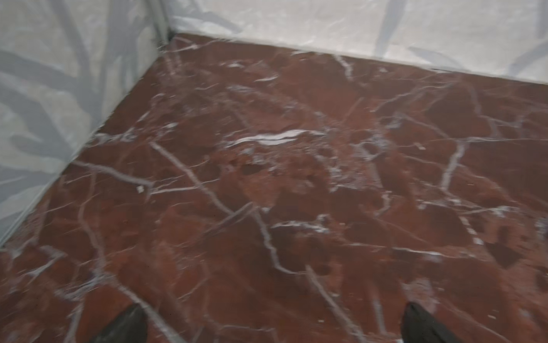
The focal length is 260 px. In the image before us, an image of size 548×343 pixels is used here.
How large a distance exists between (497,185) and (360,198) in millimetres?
152

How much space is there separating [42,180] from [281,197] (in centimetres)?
31.7

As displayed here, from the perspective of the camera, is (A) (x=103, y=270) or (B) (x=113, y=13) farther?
(B) (x=113, y=13)

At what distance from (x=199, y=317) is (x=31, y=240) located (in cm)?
18.3

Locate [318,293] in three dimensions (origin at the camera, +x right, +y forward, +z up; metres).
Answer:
(0.038, 0.224, -0.097)

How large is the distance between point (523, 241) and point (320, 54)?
1.104 feet

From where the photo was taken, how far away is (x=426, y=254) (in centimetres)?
24.2

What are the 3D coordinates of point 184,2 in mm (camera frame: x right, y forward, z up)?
(-158, 457, 279)

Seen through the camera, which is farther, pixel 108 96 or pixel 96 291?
pixel 108 96

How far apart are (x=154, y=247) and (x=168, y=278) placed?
0.032 metres

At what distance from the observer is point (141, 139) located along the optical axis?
0.321 metres

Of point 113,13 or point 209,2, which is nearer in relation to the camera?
point 113,13

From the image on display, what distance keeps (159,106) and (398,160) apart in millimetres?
314

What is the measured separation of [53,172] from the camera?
35.0 centimetres

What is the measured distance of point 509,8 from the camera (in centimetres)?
35.6

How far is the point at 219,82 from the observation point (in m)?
0.382

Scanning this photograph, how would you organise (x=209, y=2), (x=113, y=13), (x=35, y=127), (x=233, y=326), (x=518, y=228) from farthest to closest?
1. (x=209, y=2)
2. (x=113, y=13)
3. (x=35, y=127)
4. (x=518, y=228)
5. (x=233, y=326)

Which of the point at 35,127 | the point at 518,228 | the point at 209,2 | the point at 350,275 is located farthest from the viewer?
the point at 209,2

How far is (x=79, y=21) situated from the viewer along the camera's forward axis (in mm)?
349

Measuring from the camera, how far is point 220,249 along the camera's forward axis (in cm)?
24.5

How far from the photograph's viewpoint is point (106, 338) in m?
0.076

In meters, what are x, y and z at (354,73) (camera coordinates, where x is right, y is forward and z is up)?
(0.122, 0.393, 0.138)

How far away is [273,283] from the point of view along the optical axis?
8.99 inches
